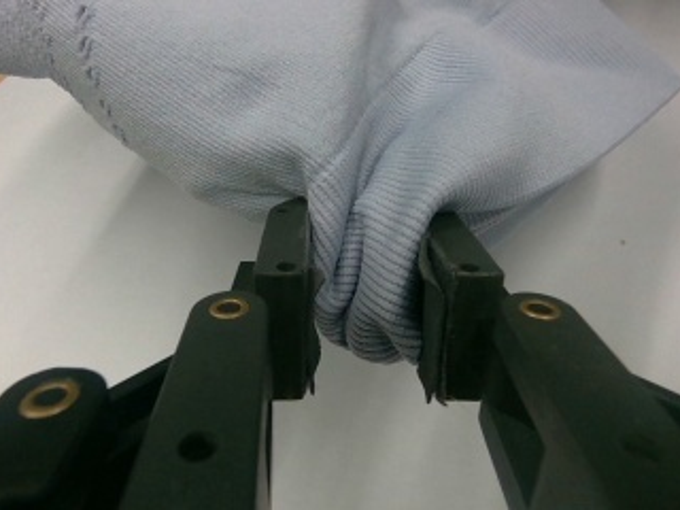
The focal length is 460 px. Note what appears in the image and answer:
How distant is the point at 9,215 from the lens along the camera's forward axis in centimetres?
25.2

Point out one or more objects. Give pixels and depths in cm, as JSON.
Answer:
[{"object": "cloth", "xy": [366, 287], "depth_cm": 9.9}]

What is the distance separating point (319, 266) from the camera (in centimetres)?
10.0

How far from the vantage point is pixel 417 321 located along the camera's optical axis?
0.10m

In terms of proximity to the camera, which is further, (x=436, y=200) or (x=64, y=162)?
(x=64, y=162)

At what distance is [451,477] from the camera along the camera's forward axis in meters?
0.14

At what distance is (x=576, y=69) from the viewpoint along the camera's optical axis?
0.13m

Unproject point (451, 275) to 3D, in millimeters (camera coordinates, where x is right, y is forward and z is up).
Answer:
(19, 81, -4)

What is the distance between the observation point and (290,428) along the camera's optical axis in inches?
6.10

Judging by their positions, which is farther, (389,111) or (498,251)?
(498,251)

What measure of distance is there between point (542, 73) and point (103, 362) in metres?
0.19

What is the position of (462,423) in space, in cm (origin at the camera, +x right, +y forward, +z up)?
(3.8, 14.4, -5.3)

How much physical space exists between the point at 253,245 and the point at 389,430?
97mm

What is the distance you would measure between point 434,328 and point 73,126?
0.956 ft

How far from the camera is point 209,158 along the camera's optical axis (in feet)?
0.36

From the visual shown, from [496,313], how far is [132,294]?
0.17 meters

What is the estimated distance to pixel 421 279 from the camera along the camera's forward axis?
98 mm

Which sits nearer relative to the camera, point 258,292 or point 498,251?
point 258,292
